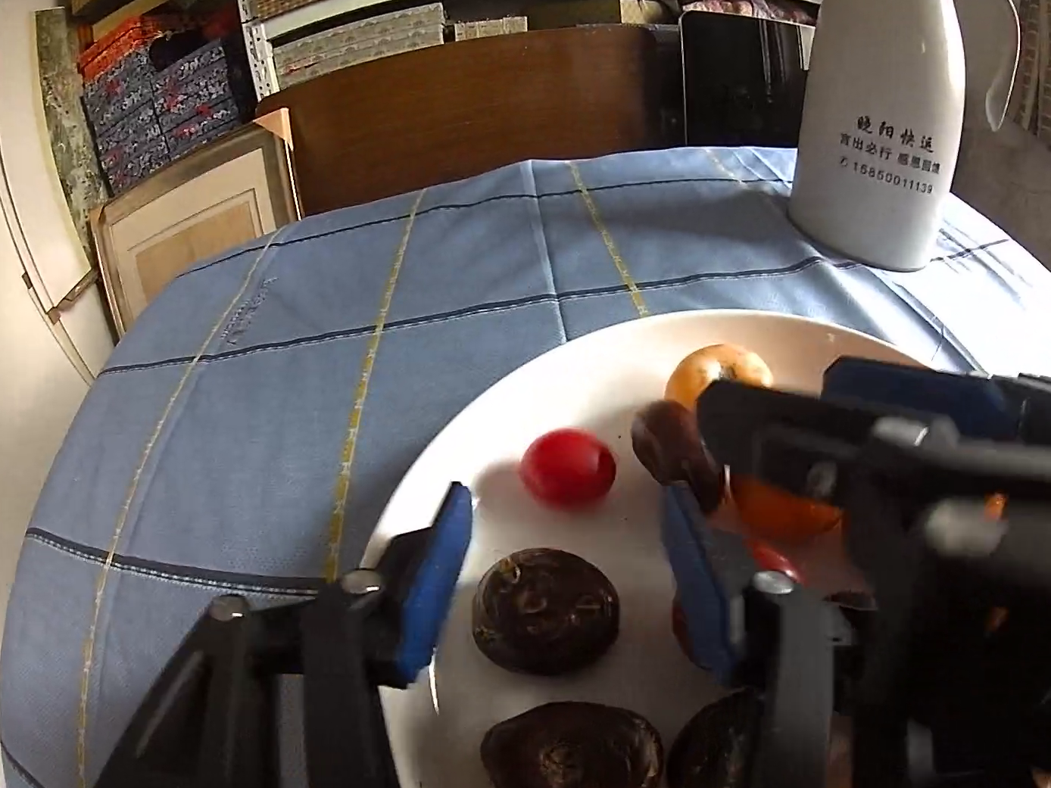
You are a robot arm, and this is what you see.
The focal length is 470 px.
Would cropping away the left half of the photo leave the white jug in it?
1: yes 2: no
1
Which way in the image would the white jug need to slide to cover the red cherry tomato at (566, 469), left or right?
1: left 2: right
1
